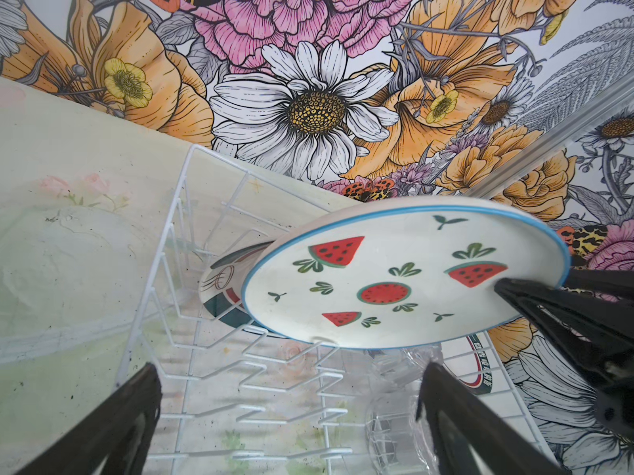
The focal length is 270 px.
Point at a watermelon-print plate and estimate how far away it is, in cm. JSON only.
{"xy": [382, 276], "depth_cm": 18.2}
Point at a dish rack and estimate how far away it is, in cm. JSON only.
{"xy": [285, 393], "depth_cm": 29.7}
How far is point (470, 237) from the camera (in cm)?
15.1
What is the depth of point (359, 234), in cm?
14.9
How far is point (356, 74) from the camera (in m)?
0.431
